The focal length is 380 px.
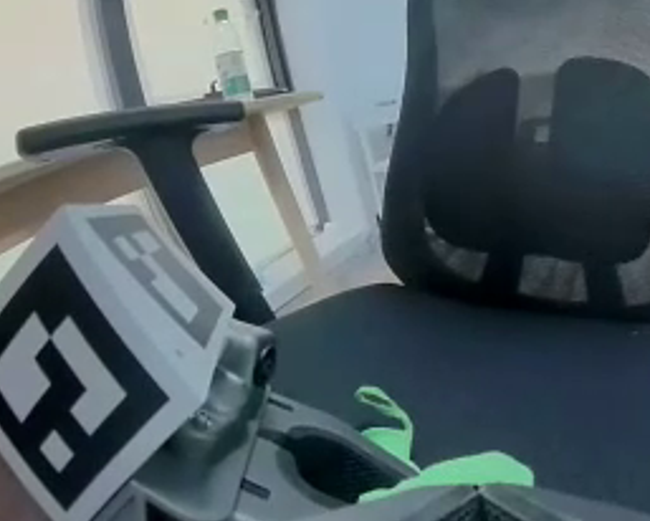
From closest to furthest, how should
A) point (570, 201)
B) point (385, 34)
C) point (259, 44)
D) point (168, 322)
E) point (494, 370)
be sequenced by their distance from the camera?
point (168, 322) < point (494, 370) < point (570, 201) < point (259, 44) < point (385, 34)

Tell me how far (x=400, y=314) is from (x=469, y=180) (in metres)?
0.201

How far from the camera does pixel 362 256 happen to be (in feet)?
7.033

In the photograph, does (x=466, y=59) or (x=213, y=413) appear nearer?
(x=213, y=413)

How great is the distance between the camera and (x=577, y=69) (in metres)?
0.360

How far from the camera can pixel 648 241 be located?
296 mm

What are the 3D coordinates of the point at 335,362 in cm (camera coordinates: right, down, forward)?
(0.7, 10.3, 38.9)

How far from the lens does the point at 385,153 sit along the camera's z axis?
2.260 meters

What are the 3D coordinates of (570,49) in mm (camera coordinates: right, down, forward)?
(272, -271, 369)

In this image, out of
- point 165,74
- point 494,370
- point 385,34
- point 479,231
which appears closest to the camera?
point 494,370

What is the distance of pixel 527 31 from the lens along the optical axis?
0.420 m

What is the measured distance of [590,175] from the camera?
34.6 centimetres

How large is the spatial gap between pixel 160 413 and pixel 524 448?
0.697ft

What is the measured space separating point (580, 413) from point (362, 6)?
268.6cm

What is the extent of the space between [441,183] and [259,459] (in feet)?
1.504

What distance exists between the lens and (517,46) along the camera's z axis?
431mm

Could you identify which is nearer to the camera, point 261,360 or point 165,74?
point 261,360

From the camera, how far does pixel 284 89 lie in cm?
225.9

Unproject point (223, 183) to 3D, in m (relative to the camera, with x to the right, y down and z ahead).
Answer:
(-0.508, -0.379, 2.012)

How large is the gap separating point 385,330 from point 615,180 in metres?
0.309

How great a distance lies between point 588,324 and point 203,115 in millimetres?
489

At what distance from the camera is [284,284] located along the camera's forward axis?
1.863 m

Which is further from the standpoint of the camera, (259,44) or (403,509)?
(259,44)
